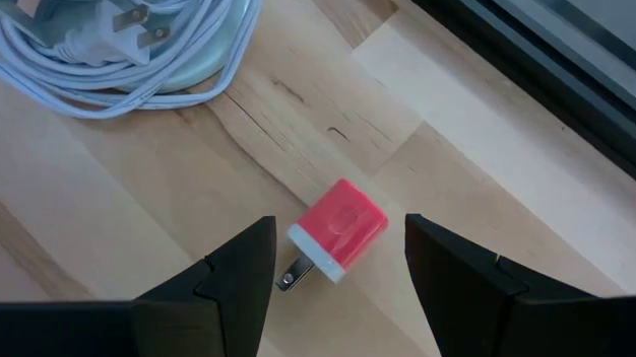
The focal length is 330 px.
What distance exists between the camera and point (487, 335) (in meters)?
0.065

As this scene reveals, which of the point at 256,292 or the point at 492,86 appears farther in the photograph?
the point at 492,86

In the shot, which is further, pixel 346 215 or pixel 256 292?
pixel 346 215

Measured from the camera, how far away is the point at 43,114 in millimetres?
163

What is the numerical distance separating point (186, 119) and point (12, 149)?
0.277 feet

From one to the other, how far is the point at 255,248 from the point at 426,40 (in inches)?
6.11

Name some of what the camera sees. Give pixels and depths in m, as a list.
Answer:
- pink-red plug block (338, 229): 0.130 m

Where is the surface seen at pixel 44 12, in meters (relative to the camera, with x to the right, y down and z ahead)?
(-0.118, -0.071, 0.139)

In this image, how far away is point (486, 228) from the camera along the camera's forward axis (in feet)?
0.526

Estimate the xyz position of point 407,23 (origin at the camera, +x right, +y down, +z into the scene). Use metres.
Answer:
(0.050, -0.086, 0.182)

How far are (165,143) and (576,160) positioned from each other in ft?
0.686

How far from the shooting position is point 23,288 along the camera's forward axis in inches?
5.74

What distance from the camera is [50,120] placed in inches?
6.39

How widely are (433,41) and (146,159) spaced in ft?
0.533

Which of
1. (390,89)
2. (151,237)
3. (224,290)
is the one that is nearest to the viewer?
(224,290)

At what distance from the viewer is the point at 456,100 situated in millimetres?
174

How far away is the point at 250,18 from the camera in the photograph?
0.159 meters

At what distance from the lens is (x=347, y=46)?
17.8 cm
